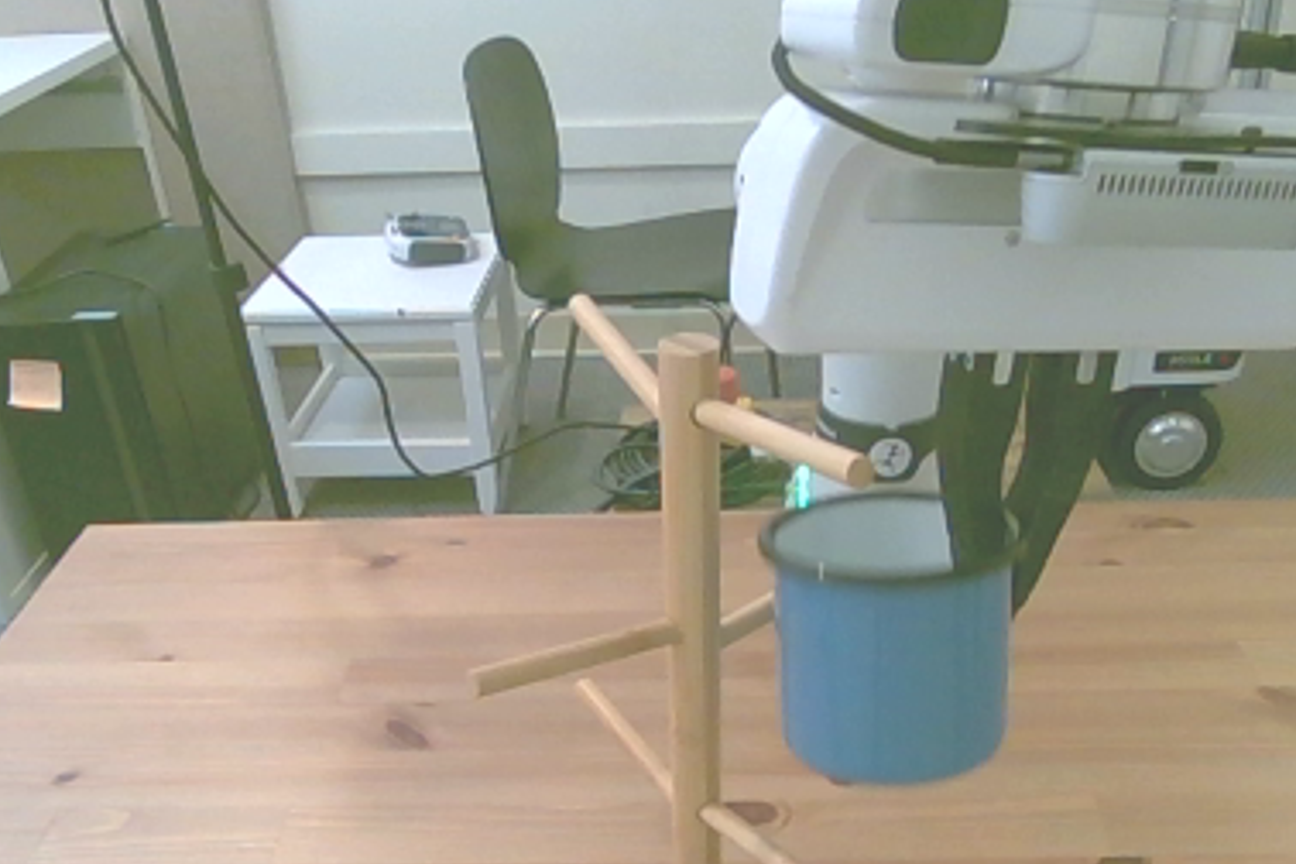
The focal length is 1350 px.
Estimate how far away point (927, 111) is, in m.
0.373
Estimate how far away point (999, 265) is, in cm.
40.8
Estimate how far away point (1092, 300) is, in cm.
42.1
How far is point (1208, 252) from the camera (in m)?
0.425
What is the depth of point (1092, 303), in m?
0.421
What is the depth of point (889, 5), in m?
0.354
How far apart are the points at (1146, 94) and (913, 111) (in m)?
0.070
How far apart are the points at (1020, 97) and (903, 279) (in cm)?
6.0
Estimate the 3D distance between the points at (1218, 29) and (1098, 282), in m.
0.077
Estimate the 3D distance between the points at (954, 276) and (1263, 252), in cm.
10.7
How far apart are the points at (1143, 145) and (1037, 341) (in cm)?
6.8
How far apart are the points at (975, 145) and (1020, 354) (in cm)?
7.1
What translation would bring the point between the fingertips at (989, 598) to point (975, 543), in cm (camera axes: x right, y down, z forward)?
-0.9, -1.9, -2.0
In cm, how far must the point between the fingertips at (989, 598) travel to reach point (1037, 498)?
4.3
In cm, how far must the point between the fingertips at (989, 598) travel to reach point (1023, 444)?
6.2
